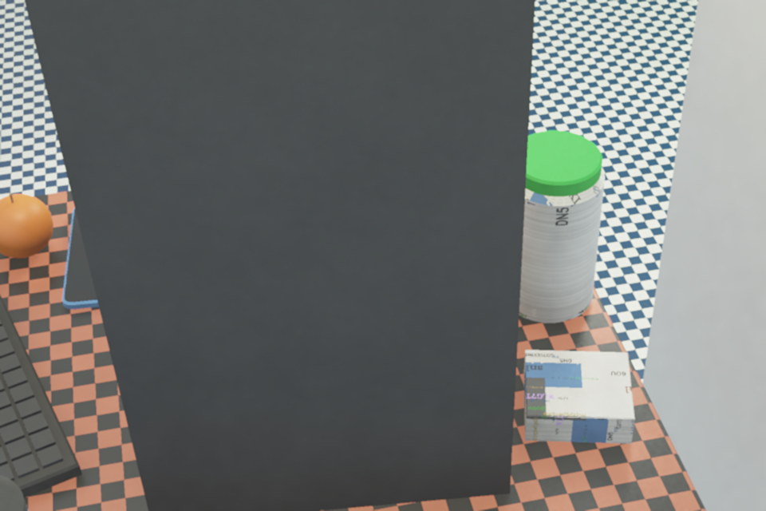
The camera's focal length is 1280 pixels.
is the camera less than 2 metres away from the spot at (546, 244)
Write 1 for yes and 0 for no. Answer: 1
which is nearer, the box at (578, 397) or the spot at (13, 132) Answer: The box at (578, 397).
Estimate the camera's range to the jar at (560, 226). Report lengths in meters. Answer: About 1.016 metres.
